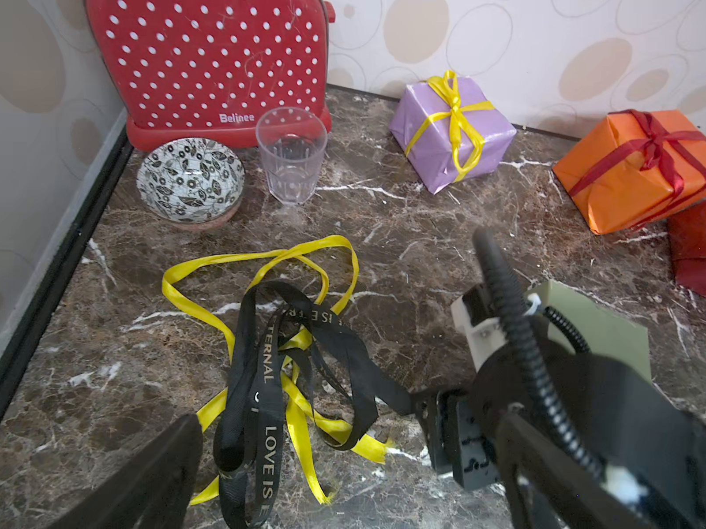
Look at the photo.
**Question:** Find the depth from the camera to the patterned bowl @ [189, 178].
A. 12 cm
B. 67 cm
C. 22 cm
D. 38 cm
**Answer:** D.

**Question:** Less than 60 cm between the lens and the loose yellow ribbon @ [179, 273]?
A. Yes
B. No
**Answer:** A.

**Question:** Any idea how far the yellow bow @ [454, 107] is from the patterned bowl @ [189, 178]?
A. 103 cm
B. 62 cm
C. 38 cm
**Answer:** C.

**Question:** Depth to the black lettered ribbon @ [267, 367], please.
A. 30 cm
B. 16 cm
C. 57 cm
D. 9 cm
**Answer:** A.

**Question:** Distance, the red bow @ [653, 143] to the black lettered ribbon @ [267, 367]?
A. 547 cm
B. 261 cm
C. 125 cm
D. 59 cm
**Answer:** D.

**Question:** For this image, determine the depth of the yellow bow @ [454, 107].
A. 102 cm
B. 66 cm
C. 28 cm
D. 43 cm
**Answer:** D.

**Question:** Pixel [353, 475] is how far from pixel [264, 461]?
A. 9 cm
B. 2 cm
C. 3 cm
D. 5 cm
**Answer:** A.

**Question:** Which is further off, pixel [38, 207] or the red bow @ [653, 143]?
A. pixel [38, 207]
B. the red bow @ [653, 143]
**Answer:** B.

